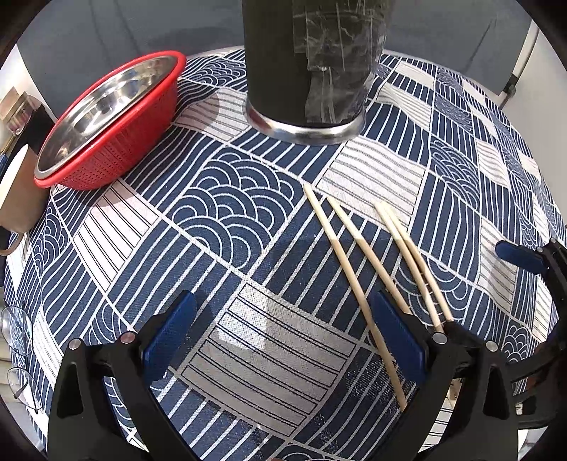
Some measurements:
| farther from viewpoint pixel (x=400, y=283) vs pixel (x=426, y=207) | pixel (x=426, y=207) |
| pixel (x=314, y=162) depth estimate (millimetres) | 153 |
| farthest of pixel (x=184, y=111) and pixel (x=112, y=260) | pixel (x=184, y=111) |
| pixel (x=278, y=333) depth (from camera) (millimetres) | 110 |
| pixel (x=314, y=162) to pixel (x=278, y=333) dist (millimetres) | 117 |
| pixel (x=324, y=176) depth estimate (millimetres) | 147 |
